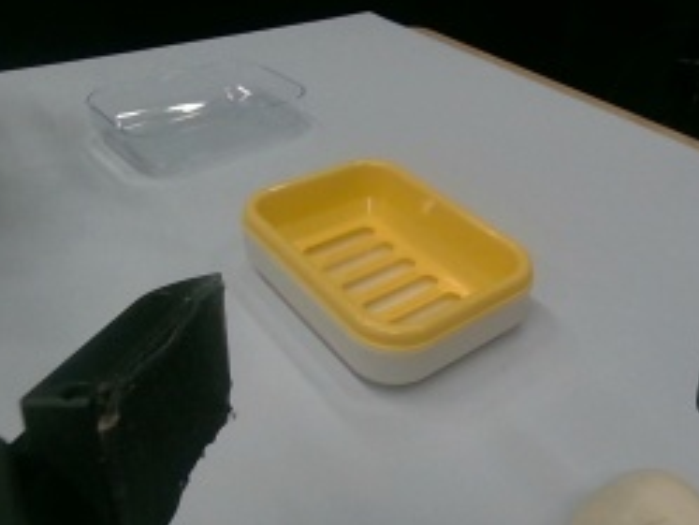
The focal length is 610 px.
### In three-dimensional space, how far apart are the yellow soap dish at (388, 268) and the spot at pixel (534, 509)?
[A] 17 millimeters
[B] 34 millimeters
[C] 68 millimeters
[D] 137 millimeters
[D]

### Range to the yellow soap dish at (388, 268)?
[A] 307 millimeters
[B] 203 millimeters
[A]

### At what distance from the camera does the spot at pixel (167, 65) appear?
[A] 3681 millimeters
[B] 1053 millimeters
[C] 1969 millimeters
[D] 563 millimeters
[D]

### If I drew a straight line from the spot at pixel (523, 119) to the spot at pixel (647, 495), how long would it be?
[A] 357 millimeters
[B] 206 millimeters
[A]

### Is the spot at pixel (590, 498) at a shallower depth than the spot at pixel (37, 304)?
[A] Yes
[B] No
[A]

